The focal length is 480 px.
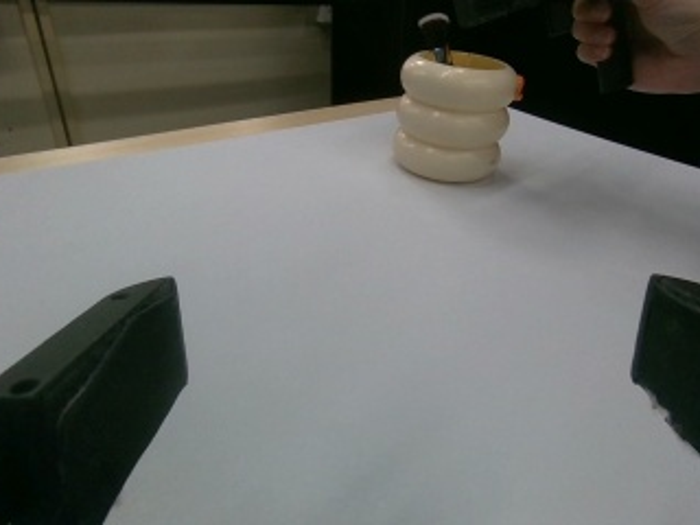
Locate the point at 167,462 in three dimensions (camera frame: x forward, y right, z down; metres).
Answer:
(0.184, -0.071, 0.077)

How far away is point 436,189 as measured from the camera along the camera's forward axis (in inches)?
16.46

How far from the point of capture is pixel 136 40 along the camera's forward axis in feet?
4.59

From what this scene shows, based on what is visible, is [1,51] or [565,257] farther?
[1,51]

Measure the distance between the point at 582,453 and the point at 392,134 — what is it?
403mm

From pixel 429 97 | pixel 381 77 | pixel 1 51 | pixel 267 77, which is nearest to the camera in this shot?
pixel 429 97

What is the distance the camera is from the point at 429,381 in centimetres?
22.9

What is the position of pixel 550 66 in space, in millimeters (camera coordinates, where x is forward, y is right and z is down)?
(1067, 457, -447)

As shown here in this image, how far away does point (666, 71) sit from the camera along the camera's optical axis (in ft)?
1.17

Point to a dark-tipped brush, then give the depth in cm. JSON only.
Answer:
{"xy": [436, 33], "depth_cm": 42.1}

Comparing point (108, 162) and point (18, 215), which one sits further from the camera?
point (108, 162)

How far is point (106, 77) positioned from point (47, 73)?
0.495 ft

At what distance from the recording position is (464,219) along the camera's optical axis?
37.3 cm

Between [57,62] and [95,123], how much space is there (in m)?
0.19

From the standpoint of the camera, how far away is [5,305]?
25.0 centimetres

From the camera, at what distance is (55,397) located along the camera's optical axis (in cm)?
5.5

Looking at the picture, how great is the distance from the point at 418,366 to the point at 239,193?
8.45 inches

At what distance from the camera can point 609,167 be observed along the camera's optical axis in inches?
19.65
